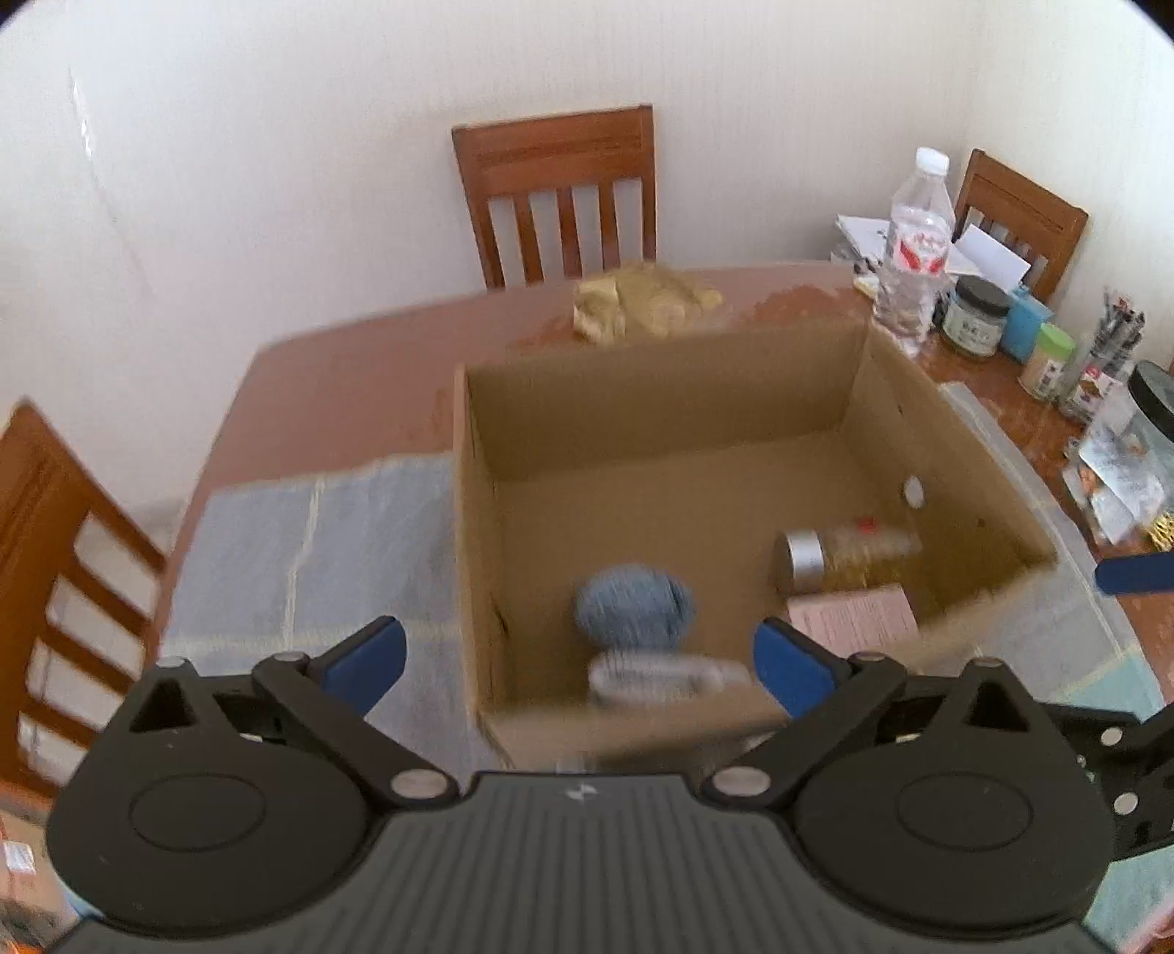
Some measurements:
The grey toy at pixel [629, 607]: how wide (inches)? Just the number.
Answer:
2.4
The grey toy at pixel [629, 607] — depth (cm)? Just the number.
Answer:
25.3
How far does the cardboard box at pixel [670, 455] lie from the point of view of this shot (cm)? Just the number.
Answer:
40.0
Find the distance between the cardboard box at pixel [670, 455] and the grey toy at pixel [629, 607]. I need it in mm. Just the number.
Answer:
174
